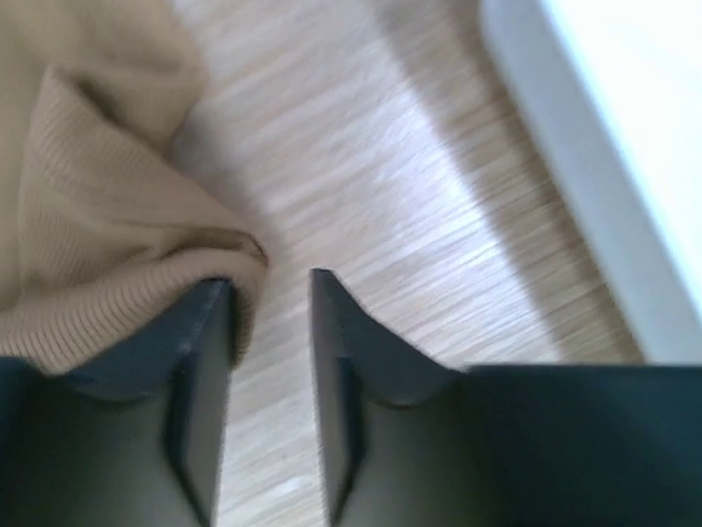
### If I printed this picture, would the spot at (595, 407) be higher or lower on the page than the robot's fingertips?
lower

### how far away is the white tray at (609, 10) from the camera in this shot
13.5cm

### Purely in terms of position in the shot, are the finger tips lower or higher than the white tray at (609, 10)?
lower

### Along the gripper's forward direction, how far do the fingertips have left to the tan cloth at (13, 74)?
5.9cm

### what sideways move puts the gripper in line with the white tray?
right: 8.3cm

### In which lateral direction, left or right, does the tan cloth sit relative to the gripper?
left

